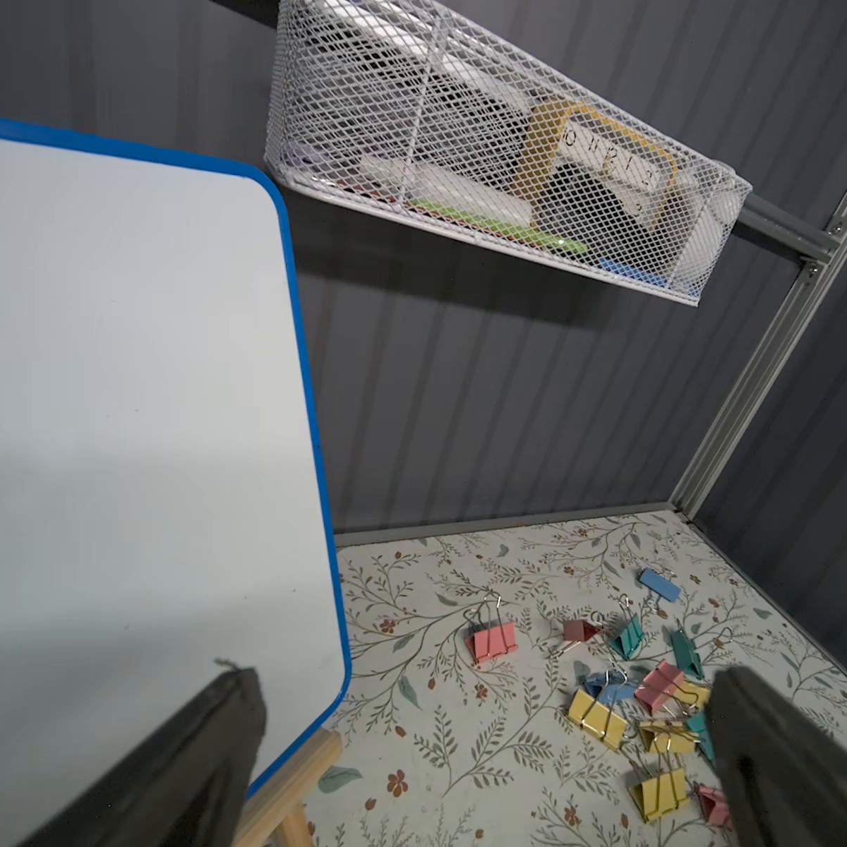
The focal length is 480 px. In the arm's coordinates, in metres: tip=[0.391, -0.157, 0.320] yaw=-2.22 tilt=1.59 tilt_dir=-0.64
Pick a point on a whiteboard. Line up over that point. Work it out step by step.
Whiteboard: at (67, 533)
Where the gripper would land: below the picture
Gap right in the picture ~ -0.146 m
Gap up in the picture ~ 0.081 m
Picture right, in the arm's axes = (cos(yaw), sin(yaw)) = (cos(-2.22), sin(-2.22)) = (-0.605, -0.797)
Picture up, in the arm's axes = (-sin(yaw), cos(yaw)) = (0.797, -0.605)
Move = gap right * picture right + gap up * picture up = -0.146 * (-0.605, -0.797) + 0.081 * (0.797, -0.605) = (0.153, 0.067) m
Goal = tip + move = (0.391, -0.157) + (0.153, 0.067) = (0.544, -0.090) m
Distance to move = sqrt(0.153**2 + 0.067**2) = 0.167 m
Already lined up (within 0.02 m)? 0.167 >= 0.02, so no
